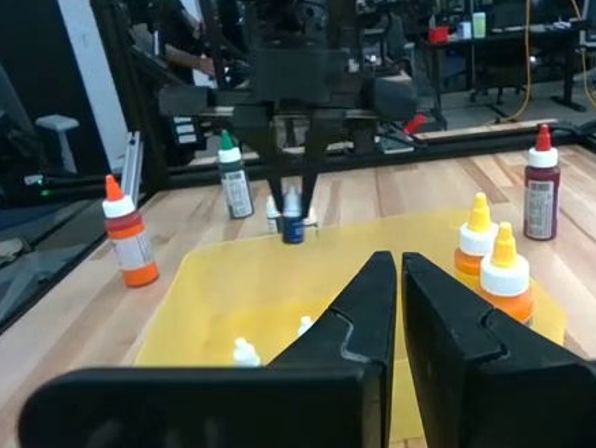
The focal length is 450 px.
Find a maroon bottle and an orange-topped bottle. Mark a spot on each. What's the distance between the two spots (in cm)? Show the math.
Maroon bottle: at (540, 185), depth ≈ 44.8 cm
Orange-topped bottle: at (129, 234), depth ≈ 45.0 cm
Difference in the image plane ≈ 42.1 cm
Depth difference = 45.0 − 44.8 = 0.2 cm
Distance = √(difference in the image plane² + depth difference²) = √(42.1² + 0.2²) = 42.1 cm
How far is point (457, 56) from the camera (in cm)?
418.3
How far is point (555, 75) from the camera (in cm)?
436.6
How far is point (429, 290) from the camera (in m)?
0.082
